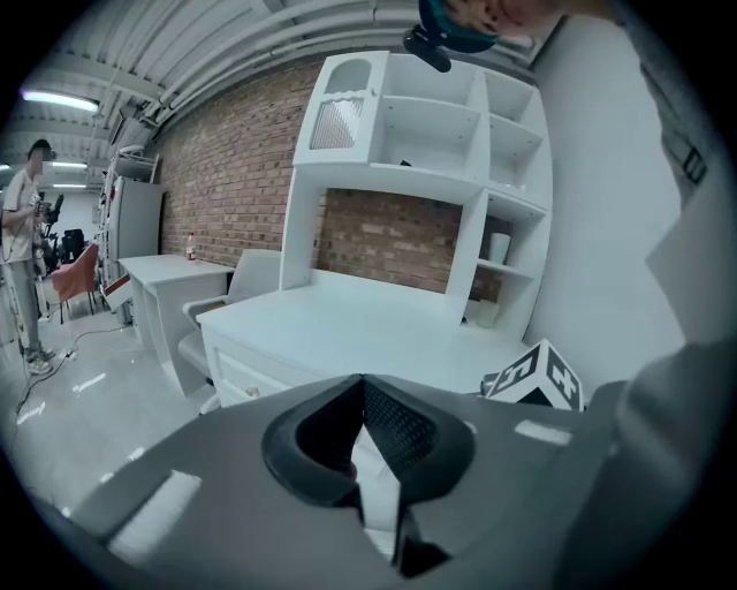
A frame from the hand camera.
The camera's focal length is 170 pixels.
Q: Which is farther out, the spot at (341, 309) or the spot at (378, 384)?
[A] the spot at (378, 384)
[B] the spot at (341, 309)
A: B
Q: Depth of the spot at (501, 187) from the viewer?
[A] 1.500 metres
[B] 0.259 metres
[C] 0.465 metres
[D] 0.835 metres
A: C
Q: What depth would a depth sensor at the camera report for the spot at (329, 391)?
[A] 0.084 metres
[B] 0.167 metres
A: A
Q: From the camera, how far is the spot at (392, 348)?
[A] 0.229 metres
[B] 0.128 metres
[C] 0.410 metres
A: C
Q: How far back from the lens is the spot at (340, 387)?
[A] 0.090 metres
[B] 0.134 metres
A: A
